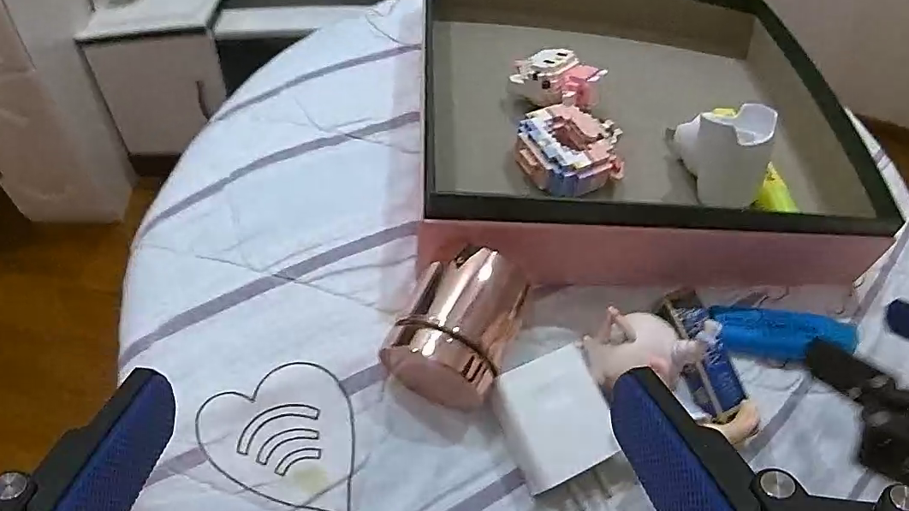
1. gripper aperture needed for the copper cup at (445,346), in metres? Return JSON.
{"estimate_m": 0.040}
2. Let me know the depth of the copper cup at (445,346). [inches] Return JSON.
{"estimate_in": 7.2}
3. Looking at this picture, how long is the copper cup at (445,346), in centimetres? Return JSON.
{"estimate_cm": 6.4}
